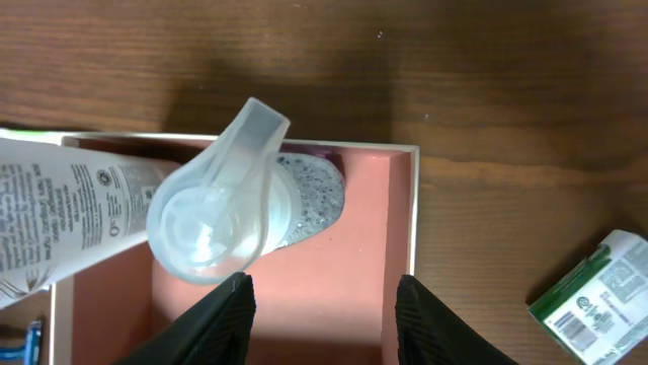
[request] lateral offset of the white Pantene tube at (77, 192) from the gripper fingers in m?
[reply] left: 0.103
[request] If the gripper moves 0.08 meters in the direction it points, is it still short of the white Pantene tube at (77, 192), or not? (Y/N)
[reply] N.
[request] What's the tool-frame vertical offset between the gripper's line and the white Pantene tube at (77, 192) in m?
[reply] up: 0.010
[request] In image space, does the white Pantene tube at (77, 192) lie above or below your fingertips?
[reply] Above.
